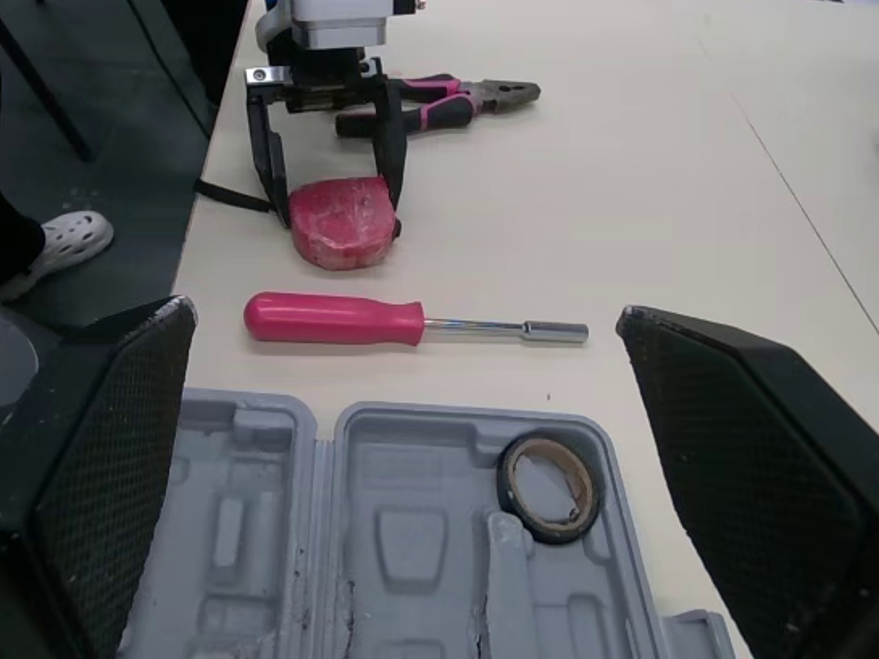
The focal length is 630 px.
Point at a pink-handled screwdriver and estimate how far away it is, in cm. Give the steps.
Pixel: (274, 316)
Opposite edges: (244, 315), (587, 329)
Size in pixels = sqrt((587 - 244)^2 + (329 - 315)^2) = 343 px
Physical size: about 17.2 cm
Depth = focal length * physical size / size in pixels = 630 * 17.2 / 343 = 31.6 cm
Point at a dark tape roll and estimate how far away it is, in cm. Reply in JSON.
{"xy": [583, 480], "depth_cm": 26.4}
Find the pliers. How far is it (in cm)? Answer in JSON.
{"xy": [450, 99], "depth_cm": 42.7}
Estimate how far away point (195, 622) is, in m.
0.218
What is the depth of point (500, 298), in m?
0.340
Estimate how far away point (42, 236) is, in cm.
106.7
